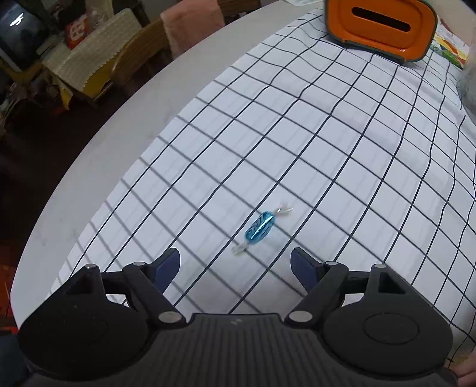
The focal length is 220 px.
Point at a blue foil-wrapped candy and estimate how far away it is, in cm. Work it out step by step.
Pixel: (258, 230)
Edges: (235, 253), (283, 204)
Size in pixels = √((283 - 235)² + (253 - 204)²) = 69 px
Physical size ≈ 6.9 cm
Distance from the camera = focal length · physical size / size in pixels = 220 · 6.9 / 69 = 22.0 cm
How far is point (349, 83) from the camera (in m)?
0.26
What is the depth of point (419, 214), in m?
0.19
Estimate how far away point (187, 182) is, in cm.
25.1
